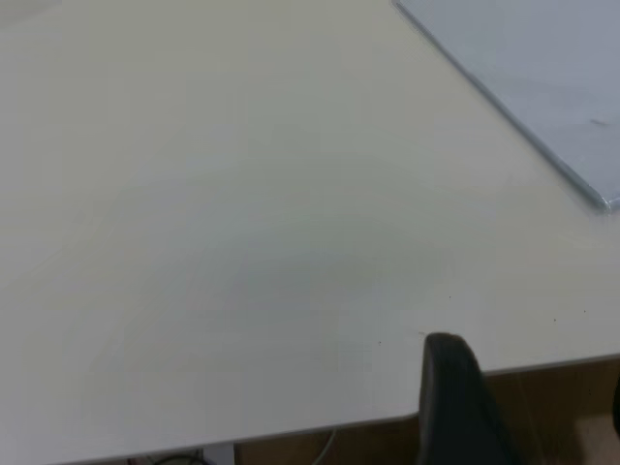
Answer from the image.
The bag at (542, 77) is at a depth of 22.6in.
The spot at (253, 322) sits 19.1in from the camera.
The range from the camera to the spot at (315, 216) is 20.7in.
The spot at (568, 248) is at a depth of 20.0in.
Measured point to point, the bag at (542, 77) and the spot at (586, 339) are 10.0in apart.
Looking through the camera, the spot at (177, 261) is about 20.1in away.
